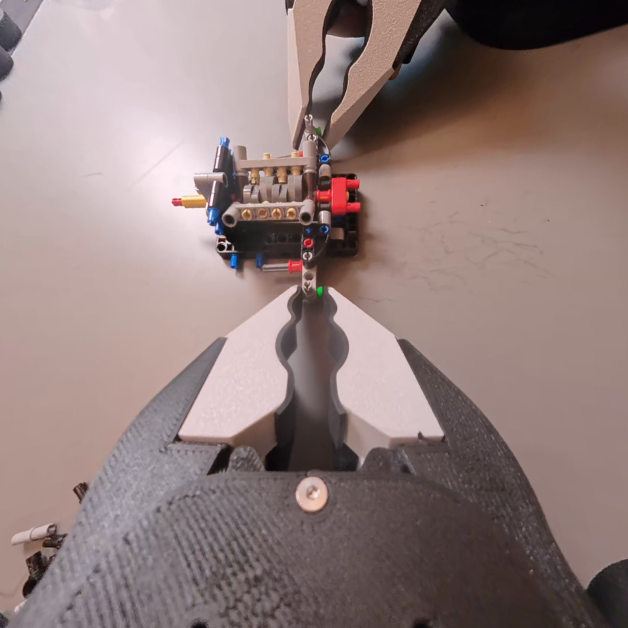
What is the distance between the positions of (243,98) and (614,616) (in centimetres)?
35.6

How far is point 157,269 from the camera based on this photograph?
170 mm

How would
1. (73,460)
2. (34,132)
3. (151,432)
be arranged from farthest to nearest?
1. (34,132)
2. (73,460)
3. (151,432)

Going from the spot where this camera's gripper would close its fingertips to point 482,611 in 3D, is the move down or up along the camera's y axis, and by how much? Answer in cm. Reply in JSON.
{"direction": "down", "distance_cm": 5.7}

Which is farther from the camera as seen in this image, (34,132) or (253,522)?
(34,132)

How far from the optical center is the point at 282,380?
0.259 feet

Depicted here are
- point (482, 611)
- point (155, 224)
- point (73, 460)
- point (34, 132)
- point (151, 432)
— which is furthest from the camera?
point (34, 132)

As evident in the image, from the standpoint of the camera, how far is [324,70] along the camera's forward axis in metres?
0.218

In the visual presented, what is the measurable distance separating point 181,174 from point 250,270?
0.320 ft

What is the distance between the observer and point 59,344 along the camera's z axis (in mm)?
158

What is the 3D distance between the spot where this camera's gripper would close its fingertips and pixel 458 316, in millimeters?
84

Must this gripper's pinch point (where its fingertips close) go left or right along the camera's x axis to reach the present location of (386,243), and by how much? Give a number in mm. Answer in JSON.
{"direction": "right", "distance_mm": 46}

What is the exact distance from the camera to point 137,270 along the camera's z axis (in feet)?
0.559

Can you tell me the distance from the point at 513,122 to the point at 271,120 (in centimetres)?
17.8

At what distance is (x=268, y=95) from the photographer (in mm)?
212

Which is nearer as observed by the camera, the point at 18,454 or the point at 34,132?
the point at 18,454

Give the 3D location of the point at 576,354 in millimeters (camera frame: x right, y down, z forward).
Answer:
(140, 22, 141)

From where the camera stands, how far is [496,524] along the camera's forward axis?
0.049 metres

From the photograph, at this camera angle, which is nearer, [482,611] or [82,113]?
[482,611]

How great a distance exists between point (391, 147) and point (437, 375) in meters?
0.178

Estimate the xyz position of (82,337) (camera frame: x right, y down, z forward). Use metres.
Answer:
(-0.139, 0.014, 0.158)

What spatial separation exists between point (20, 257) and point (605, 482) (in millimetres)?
358

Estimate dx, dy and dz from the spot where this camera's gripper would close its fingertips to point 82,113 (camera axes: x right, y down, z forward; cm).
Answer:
(-19.1, -15.2, 6.5)

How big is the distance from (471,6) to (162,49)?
264 mm

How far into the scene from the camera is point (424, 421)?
0.222 feet

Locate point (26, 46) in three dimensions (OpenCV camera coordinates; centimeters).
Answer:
(-27.1, -25.2, 24.8)

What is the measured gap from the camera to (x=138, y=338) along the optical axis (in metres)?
0.157
